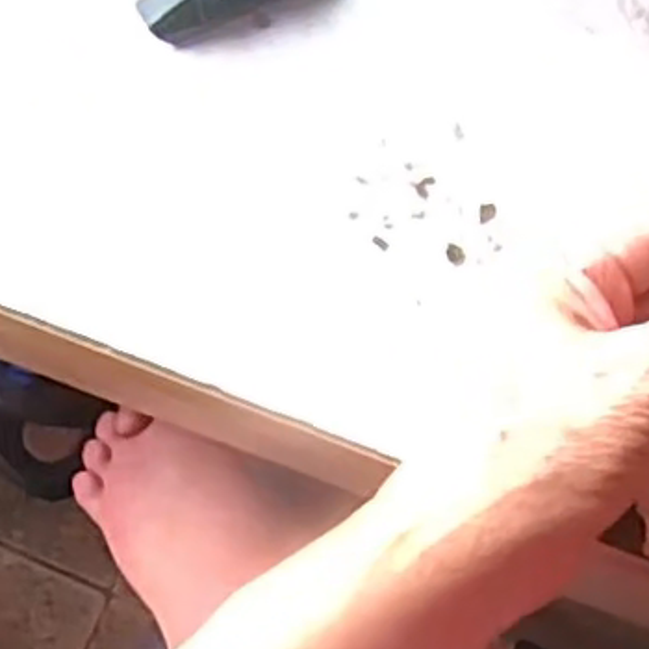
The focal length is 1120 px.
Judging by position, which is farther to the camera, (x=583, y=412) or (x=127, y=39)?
(x=127, y=39)

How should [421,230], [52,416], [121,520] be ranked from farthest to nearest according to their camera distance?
[52,416] → [121,520] → [421,230]

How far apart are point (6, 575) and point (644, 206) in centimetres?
83.3

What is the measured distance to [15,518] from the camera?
108.0cm

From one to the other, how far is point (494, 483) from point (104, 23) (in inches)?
8.96

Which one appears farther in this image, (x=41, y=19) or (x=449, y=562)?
(x=41, y=19)

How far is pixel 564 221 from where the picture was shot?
0.402 meters

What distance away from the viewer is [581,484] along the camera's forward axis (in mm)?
284

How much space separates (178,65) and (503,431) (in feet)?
0.638

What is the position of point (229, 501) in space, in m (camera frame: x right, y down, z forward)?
(-0.047, 0.087, 0.547)

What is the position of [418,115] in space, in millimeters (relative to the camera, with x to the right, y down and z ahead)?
(33, -75, 410)

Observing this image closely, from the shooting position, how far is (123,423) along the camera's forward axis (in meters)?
0.590

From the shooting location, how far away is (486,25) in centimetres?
42.5

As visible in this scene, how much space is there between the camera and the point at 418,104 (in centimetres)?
41.2

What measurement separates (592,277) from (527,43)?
138 millimetres

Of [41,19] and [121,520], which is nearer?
[41,19]

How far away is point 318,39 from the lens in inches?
16.29

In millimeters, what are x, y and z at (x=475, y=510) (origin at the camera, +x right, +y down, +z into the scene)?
(37, 46, 283)

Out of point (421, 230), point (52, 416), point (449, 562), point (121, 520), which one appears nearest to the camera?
point (449, 562)

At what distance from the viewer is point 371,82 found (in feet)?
1.347

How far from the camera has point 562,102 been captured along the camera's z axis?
420 mm

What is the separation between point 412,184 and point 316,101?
1.83 inches

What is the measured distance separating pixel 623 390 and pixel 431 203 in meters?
0.131
